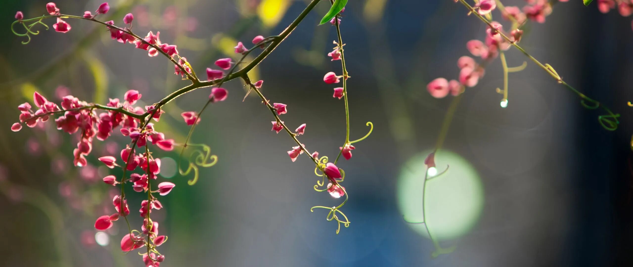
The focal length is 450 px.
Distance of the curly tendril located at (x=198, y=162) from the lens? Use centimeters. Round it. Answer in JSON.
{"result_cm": 24}
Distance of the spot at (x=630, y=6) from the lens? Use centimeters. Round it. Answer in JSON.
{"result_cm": 23}
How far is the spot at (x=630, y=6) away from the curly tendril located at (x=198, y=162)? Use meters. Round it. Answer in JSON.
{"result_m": 0.23}
